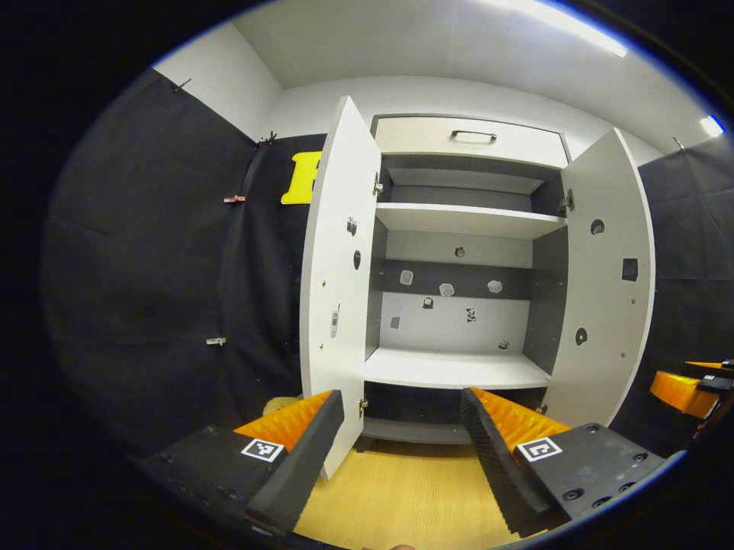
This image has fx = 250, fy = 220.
pixel (565, 403) depth estimate:
32.4 centimeters
depth to pixel (475, 310):
71.2 centimeters
extra depth of pixel (246, 217) over pixel (579, 219):
60.9 centimeters
pixel (467, 254) compared to pixel (500, 162), nearer:
pixel (500, 162)
camera-to-pixel (277, 366) distance:
88.0 centimeters
pixel (246, 217) distance from pixel (579, 219):
118.6 centimeters
pixel (467, 254) ↔ pixel (565, 403) distance:
57.3 centimeters
